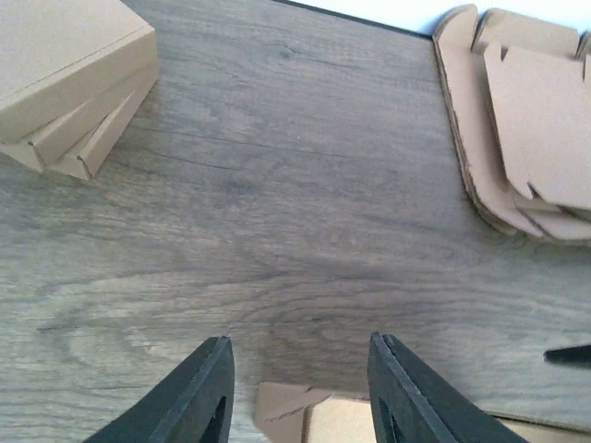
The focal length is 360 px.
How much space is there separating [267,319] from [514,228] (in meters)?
0.276

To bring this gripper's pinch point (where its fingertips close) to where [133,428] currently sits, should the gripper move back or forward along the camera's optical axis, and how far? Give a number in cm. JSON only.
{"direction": "back", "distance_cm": 4.3}

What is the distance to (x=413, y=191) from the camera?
39.9 centimetres

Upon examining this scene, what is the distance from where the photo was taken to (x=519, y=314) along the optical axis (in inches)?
14.61

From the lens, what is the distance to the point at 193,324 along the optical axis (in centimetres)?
28.8

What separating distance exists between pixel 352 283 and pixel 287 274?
0.062 metres

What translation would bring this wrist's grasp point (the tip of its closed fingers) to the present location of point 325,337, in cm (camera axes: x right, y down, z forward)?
(2.2, 6.2, 21.6)

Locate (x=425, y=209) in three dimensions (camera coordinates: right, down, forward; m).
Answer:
(0.137, -0.016, 0.393)

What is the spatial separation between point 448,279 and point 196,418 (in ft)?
1.139

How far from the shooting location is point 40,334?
0.259 metres

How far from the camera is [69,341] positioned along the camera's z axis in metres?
0.262

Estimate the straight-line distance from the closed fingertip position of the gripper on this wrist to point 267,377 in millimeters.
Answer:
212

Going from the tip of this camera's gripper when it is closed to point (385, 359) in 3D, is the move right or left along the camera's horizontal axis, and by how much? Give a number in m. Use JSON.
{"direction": "right", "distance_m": 0.018}

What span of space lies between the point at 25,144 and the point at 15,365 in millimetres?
153

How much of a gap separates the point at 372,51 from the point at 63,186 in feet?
1.302

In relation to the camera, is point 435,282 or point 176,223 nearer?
point 176,223

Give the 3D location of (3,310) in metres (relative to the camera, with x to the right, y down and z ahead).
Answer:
(-0.214, 0.062, 0.259)

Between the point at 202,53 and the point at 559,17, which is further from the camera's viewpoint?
the point at 559,17

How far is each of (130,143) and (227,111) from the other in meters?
0.102

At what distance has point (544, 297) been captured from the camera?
1.272 feet

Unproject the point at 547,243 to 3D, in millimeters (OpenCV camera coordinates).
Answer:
(290, 22, 419)

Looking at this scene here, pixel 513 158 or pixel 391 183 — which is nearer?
pixel 391 183

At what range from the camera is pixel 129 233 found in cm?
30.4

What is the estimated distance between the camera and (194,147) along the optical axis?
1.154ft

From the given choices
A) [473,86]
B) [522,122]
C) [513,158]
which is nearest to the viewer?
[513,158]

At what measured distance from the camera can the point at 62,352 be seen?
10.16 inches

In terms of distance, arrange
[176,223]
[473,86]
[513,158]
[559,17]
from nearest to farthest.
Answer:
[176,223], [513,158], [473,86], [559,17]
